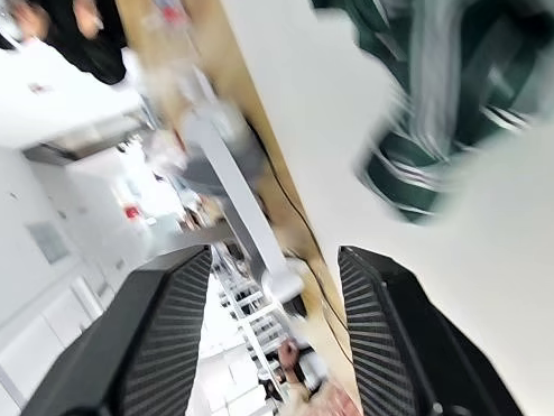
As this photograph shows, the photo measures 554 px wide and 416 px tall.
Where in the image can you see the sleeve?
(427, 119)

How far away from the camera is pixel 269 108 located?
0.370 meters

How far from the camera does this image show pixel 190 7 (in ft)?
1.572

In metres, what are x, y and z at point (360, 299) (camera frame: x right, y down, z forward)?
(0.020, 0.022, 0.079)

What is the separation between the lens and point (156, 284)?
7.0 centimetres

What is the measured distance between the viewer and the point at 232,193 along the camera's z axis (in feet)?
1.280

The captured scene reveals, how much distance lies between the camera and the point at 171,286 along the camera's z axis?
2.77 inches

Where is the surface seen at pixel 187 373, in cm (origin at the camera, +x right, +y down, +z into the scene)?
(-2.1, 4.0, 7.9)

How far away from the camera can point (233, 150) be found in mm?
403

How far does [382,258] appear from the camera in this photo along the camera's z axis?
0.081 m

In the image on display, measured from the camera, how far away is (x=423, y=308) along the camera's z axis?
2.48 inches
